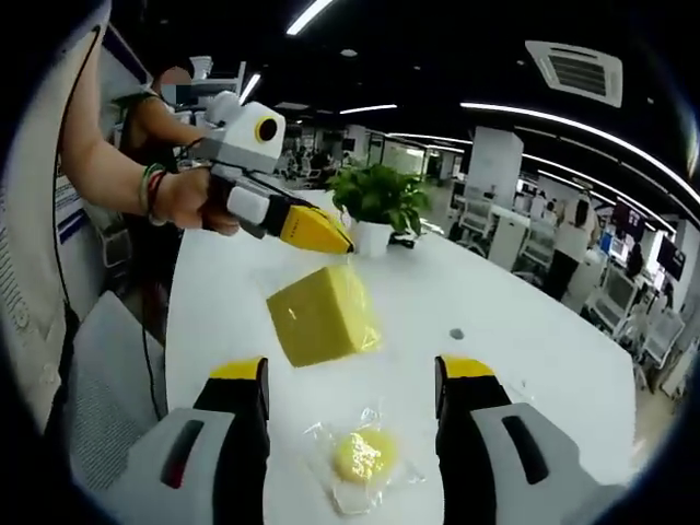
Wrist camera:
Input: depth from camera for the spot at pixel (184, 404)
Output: 23.6cm
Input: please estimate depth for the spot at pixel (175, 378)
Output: 27.0cm
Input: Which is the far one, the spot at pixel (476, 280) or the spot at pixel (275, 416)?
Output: the spot at pixel (476, 280)
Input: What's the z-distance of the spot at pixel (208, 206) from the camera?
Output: 19.4cm
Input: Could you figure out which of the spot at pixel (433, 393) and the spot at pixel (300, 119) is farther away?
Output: the spot at pixel (300, 119)
